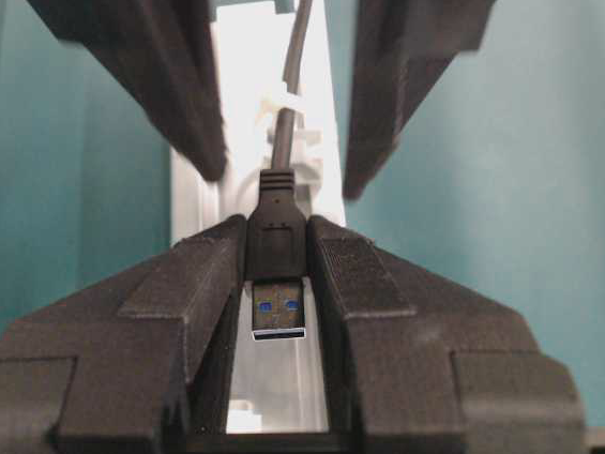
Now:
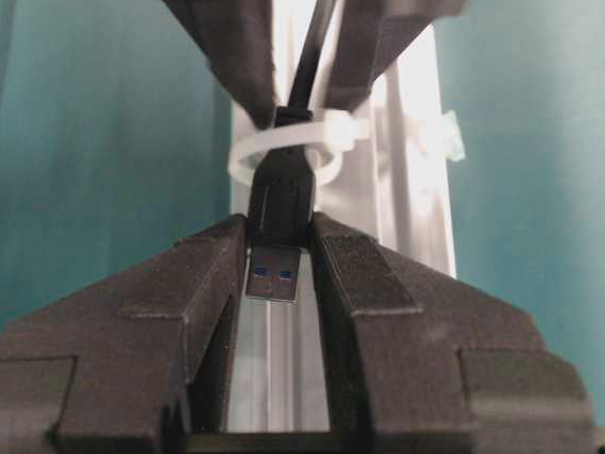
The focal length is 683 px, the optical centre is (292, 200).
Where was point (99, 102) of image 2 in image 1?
hidden
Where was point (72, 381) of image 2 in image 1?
on the gripper
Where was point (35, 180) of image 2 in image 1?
out of view
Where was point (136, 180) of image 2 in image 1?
hidden
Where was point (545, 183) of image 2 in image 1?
hidden
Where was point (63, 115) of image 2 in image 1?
hidden
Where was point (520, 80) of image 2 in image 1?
hidden
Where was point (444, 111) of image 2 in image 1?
hidden
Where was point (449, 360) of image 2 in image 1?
on the gripper
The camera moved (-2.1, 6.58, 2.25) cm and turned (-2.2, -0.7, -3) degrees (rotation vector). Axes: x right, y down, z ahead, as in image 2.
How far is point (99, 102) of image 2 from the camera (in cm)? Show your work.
In image 1: hidden, so can't triangulate
Depth by eye ≈ 23.0 cm
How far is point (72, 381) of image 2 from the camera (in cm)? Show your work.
In image 1: it moves with the camera, so can't triangulate
Depth by eye ≈ 7.2 cm
